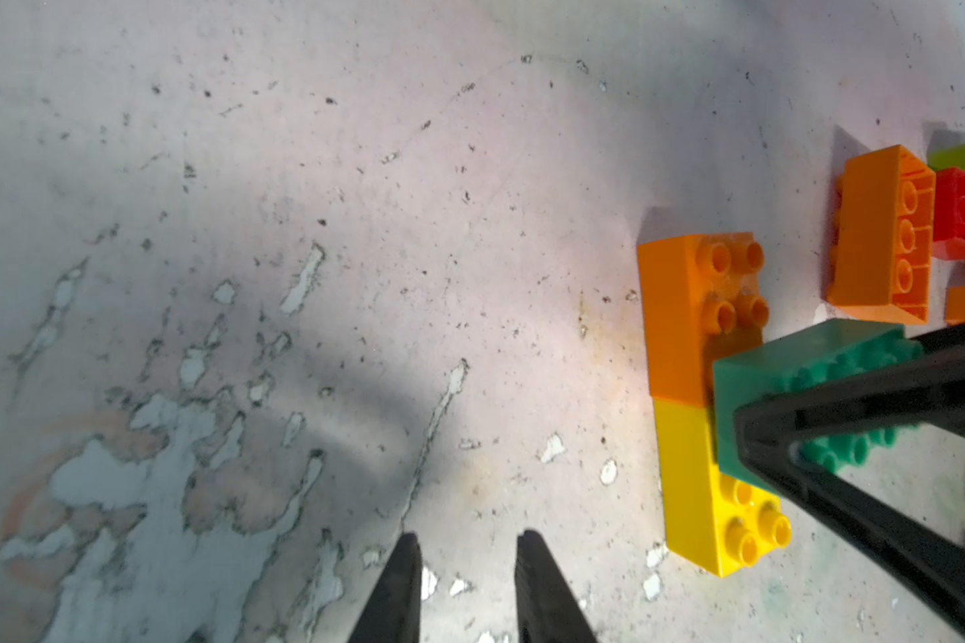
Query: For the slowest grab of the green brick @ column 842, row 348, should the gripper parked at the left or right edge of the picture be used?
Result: left
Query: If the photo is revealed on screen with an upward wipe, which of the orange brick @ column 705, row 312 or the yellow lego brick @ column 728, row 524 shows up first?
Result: the yellow lego brick
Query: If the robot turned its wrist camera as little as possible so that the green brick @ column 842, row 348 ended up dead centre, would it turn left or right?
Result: right
